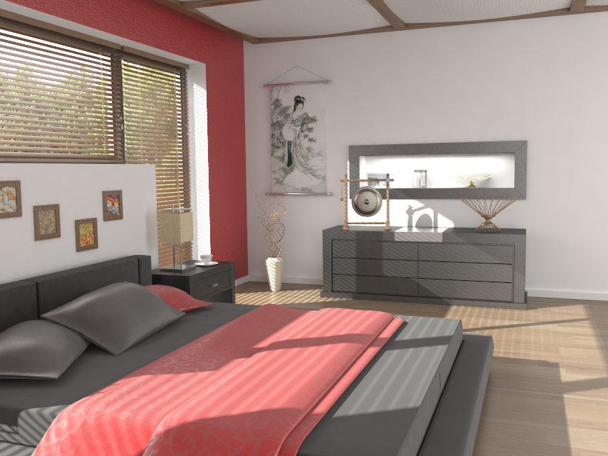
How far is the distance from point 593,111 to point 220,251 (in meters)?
3.49

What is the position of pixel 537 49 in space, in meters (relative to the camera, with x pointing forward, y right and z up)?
(5.33, 2.00, 1.53)

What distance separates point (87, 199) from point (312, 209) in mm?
2664

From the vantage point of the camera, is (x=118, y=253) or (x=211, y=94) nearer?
(x=118, y=253)

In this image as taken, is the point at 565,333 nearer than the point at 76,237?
No

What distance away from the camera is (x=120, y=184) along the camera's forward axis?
425 cm

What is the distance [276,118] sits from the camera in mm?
6182

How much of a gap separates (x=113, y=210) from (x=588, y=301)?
3.93 metres

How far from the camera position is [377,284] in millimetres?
5420

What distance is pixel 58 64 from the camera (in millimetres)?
4058

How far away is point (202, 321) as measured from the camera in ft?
11.3

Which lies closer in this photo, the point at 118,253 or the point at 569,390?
the point at 569,390

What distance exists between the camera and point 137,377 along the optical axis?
7.93 ft

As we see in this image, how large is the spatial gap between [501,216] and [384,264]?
1.15 m

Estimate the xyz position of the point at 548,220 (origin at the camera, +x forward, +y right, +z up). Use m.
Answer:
(5.43, 2.12, 0.07)

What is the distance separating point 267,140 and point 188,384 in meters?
4.17

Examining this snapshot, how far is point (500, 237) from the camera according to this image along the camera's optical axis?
16.5 ft

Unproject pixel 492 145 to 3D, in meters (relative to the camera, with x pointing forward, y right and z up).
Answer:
(5.51, 1.66, 0.73)

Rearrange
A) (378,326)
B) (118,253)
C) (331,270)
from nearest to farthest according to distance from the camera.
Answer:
1. (378,326)
2. (118,253)
3. (331,270)

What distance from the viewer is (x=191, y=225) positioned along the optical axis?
458 cm

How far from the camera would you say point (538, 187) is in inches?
214

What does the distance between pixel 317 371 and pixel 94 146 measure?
278cm

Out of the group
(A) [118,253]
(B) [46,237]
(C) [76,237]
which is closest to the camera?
(B) [46,237]
